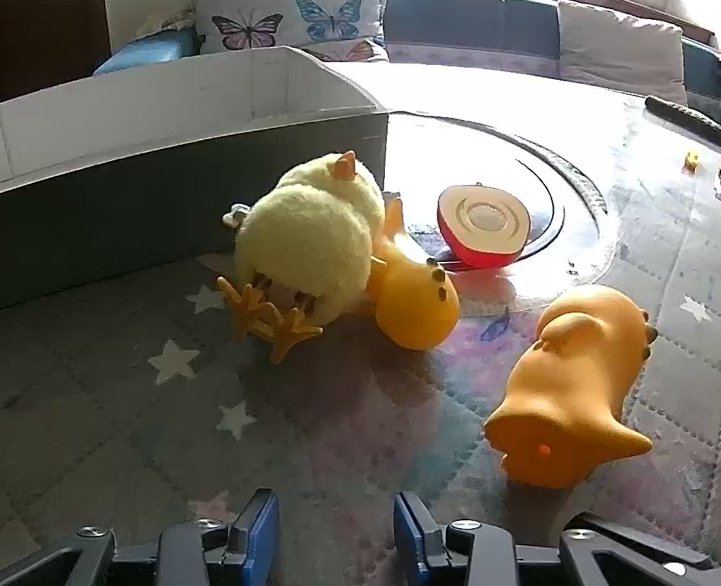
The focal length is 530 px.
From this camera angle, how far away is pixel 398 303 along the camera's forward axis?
0.698ft

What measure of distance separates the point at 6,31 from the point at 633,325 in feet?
8.384

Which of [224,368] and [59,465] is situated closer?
[59,465]

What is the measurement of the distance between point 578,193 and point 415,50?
1.661m

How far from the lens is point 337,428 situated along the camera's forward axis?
7.65 inches

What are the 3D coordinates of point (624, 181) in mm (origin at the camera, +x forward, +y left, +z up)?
(410, -228, 104)

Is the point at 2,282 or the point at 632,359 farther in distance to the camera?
the point at 2,282

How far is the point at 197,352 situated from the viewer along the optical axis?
222 millimetres

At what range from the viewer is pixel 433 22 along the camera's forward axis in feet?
5.843

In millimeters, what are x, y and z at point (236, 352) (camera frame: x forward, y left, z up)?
(223, 54, -25)

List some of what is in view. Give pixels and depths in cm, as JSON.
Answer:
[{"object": "larger orange rubber toy", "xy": [571, 388], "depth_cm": 16.1}, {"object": "round table", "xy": [52, 416], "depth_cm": 18.8}, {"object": "red half-fruit toy", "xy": [483, 226], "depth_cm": 27.9}, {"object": "dark open box", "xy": [135, 212], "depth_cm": 24.2}, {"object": "fluffy yellow chick", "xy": [305, 240], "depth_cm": 19.4}, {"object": "small orange rubber toy", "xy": [416, 300], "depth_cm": 21.0}]

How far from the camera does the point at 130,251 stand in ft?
0.835

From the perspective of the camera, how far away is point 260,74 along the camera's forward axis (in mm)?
406

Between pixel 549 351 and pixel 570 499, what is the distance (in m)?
0.057

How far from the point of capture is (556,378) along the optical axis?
6.49 inches

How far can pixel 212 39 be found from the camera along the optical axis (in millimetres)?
1514

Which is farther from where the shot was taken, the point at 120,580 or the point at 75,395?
the point at 75,395

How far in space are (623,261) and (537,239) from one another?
59 mm
